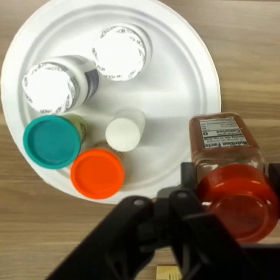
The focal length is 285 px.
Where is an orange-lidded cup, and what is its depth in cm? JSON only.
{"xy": [97, 173], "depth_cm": 27.6}
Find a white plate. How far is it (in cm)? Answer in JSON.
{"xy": [179, 81], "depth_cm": 30.3}
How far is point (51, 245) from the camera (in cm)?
36.1
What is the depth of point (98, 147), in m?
0.283
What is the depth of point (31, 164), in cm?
30.4
